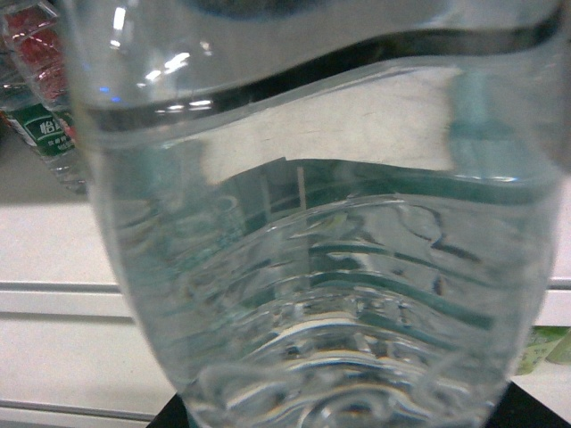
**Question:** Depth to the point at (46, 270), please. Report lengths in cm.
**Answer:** Close to 33.8 centimeters.

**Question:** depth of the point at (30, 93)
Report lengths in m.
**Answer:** Approximately 0.326 meters.

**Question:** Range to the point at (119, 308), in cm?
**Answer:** Estimated at 31.5 centimeters.

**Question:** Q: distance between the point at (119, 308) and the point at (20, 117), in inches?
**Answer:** I'd say 8.1 inches.

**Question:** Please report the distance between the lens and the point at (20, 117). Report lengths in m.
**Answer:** 0.338 meters from the camera.

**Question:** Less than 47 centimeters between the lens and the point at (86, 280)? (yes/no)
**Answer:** yes

